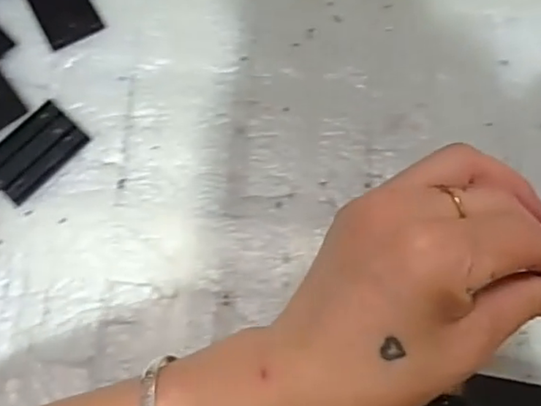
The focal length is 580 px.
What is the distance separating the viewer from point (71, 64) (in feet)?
1.120

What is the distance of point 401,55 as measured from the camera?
0.352 meters

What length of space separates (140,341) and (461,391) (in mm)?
158

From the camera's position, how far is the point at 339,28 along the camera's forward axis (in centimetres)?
35.4

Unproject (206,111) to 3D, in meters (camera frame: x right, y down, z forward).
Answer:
(-0.038, -0.053, 0.336)

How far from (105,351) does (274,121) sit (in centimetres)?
15.5

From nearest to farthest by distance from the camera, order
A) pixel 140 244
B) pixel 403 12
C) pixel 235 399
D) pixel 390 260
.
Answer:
pixel 390 260 < pixel 235 399 < pixel 140 244 < pixel 403 12

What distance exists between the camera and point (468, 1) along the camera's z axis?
14.26 inches

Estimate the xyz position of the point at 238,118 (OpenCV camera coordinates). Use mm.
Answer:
(-19, -50, 336)

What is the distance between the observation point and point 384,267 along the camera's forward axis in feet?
0.614

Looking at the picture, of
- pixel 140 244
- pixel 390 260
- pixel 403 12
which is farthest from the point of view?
pixel 403 12

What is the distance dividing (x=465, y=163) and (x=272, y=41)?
17.2 centimetres

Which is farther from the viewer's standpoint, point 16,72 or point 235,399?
point 16,72

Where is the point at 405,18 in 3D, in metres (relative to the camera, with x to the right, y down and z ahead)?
(0.082, -0.113, 0.356)

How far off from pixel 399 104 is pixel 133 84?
0.515 ft

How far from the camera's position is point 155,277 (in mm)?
310

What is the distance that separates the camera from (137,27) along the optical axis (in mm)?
351

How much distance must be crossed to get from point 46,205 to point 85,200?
21 millimetres

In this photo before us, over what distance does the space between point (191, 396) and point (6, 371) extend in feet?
0.442

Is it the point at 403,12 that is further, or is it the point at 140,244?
the point at 403,12

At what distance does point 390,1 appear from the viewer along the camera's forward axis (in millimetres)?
359

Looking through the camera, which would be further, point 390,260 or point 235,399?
point 235,399

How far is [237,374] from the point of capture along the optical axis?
210mm
